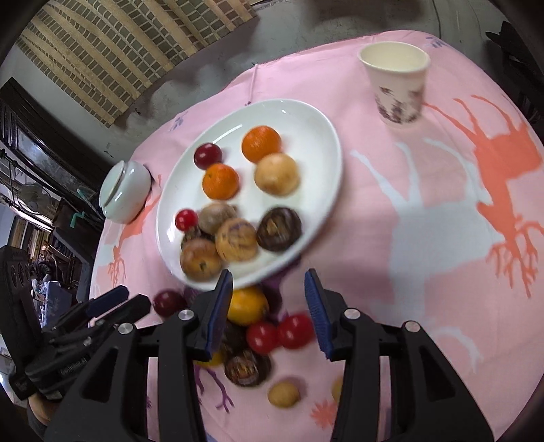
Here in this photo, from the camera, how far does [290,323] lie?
0.15 meters

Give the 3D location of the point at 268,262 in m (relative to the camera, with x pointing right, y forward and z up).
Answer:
(-0.002, 0.184, -0.036)

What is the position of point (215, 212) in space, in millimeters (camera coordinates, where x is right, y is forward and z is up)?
(-56, 210, 10)

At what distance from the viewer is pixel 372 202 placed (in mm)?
172

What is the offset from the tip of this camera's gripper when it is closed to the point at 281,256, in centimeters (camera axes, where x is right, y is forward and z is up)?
(0.8, 3.3, 1.0)

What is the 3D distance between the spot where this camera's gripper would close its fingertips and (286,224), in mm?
53

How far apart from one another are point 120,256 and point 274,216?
0.37 meters

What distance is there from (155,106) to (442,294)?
1.20 metres

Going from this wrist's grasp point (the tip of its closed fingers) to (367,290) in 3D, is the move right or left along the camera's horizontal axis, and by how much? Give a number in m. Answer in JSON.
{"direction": "right", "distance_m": 0.077}

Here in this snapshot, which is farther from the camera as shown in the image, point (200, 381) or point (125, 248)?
point (125, 248)

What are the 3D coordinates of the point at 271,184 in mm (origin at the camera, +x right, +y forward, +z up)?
(1, 199, 36)

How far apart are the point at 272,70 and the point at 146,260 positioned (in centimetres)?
41.6

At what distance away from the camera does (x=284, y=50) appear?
0.63m

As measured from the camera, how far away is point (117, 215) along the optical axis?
342 mm

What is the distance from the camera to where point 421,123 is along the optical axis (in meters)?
0.17

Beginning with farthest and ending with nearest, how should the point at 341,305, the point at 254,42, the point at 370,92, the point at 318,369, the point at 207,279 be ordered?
the point at 254,42 > the point at 370,92 > the point at 207,279 > the point at 318,369 > the point at 341,305

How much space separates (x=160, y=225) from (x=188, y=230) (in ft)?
0.21

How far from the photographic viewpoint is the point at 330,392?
0.13 meters

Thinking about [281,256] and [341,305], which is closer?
[341,305]

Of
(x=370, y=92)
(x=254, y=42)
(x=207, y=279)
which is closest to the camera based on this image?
(x=207, y=279)

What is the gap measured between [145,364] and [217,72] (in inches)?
38.59

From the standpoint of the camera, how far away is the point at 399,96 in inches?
5.56

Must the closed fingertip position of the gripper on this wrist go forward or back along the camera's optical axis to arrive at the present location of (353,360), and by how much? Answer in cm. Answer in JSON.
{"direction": "back", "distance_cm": 8.0}

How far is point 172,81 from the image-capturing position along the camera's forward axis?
28.35 inches

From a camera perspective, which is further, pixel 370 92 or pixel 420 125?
pixel 370 92

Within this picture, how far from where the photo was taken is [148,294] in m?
0.26

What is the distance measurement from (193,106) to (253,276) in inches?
18.33
